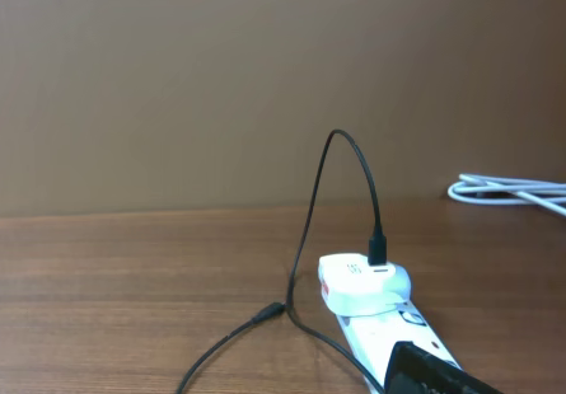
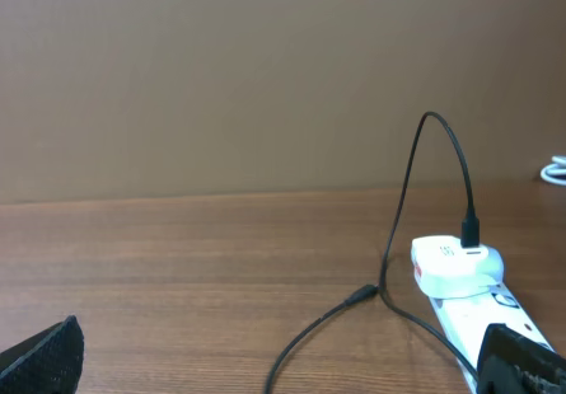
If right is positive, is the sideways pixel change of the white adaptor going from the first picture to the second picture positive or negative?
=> positive
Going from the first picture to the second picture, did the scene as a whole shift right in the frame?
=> yes
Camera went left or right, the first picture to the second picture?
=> left
